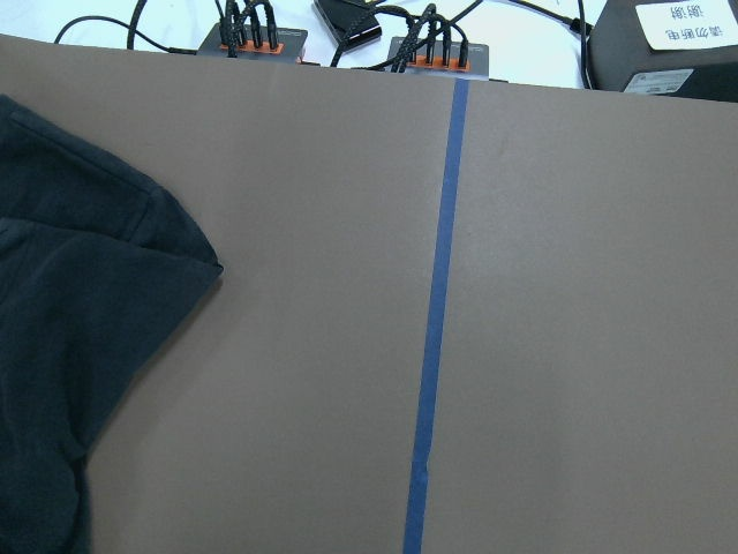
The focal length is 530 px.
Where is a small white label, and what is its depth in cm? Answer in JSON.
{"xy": [657, 81], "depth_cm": 44.9}
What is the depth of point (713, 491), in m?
0.299
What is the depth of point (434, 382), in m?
0.322
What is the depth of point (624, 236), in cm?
35.0
